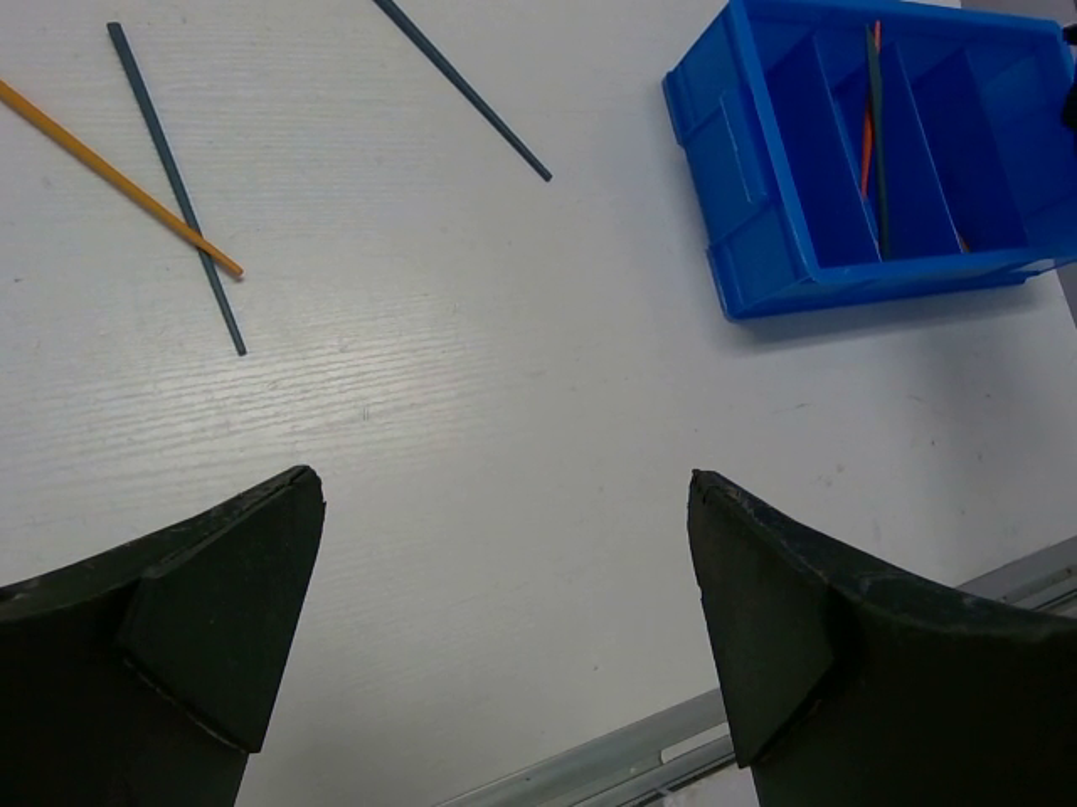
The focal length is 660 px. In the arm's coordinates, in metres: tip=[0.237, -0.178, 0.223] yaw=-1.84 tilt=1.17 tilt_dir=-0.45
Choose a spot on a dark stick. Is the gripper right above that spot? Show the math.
Dark stick: at (122, 46)
Spot straight below the gripper: (358, 537)
Offset right in the image ≈ -0.140 m
Offset up in the image ≈ 0.250 m
Image right, in the arm's axes = (cos(yaw), sin(yaw)) = (cos(-1.84), sin(-1.84)) = (-0.266, -0.964)
Image up, in the arm's axes = (-sin(yaw), cos(yaw)) = (0.964, -0.266)
Move = offset right × image right + offset up × image up = -0.140 × (-0.266, -0.964) + 0.250 × (0.964, -0.266) = (0.278, 0.068) m
Goal = tip + move = (0.237, -0.178) + (0.278, 0.068) = (0.515, -0.110) m
Distance to move = √(0.278² + 0.068²) = 0.286 m
Lined up (within 0.02 m)? 0.286 ≥ 0.02, so no
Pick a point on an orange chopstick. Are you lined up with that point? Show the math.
Orange chopstick: at (103, 168)
Spot straight below the gripper: (358, 537)
Offset right in the image ≈ -0.139 m
Offset up in the image ≈ 0.176 m
Image right, in the arm's axes = (cos(yaw), sin(yaw)) = (cos(-1.84), sin(-1.84)) = (-0.266, -0.964)
Image up, in the arm's axes = (-sin(yaw), cos(yaw)) = (0.964, -0.266)
Move = offset right × image right + offset up × image up = -0.139 × (-0.266, -0.964) + 0.176 × (0.964, -0.266) = (0.207, 0.087) m
Goal = tip + move = (0.237, -0.178) + (0.207, 0.087) = (0.444, -0.091) m
Distance to move = √(0.207² + 0.087²) = 0.225 m
Lined up (within 0.02 m)? 0.225 ≥ 0.02, so no
